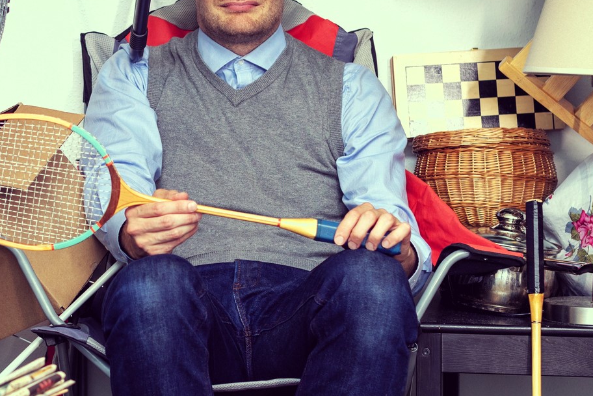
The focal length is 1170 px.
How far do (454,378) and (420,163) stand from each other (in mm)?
496

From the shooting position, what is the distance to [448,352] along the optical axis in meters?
2.12

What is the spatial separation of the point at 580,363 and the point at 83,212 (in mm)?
922

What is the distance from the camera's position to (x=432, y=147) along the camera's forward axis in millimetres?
2574

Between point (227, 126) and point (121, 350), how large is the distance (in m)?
0.62

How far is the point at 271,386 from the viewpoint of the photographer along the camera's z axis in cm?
199

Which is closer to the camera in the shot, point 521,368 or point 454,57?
point 521,368

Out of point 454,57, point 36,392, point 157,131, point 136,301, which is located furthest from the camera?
point 454,57

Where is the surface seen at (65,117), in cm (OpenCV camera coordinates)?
(-47, -16, 235)

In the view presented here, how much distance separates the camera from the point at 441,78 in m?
2.72

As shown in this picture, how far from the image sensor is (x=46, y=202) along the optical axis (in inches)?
78.6

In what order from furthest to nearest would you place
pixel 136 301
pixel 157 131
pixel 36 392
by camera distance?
1. pixel 157 131
2. pixel 136 301
3. pixel 36 392

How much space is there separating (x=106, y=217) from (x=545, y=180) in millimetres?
1068

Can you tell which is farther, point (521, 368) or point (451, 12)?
point (451, 12)

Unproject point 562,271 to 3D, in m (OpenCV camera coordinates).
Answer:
(0.50, 0.14, 2.27)

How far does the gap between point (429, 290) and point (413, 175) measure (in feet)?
1.32

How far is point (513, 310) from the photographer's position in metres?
2.23

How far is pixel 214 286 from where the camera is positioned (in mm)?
2121

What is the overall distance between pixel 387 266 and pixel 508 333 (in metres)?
0.32

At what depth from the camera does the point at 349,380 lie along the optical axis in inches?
73.3

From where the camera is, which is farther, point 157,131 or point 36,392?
point 157,131

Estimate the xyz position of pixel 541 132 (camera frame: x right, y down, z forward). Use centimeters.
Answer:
(52, -14, 257)

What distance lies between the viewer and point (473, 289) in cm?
227
